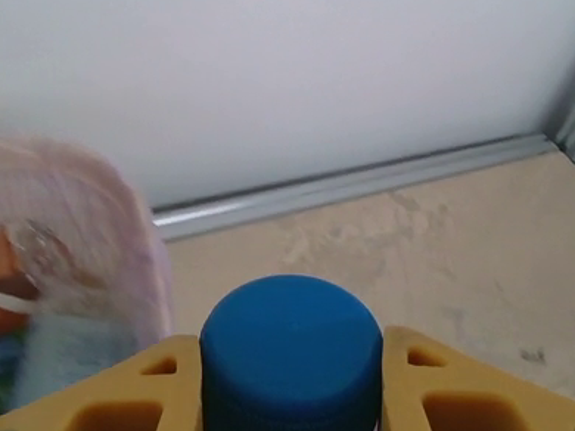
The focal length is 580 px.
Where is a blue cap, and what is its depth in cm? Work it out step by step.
Position in the image: (291, 343)
Edges: (202, 388), (381, 388)
Apparent span = 381 − 202 = 179 px
Actual span ≈ 2.3 cm
Depth = focal length × actual span / apparent span = 580 × 2.3 / 179 = 7.5 cm
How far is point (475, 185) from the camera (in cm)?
83.9
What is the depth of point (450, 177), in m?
0.841
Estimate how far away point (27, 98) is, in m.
0.589
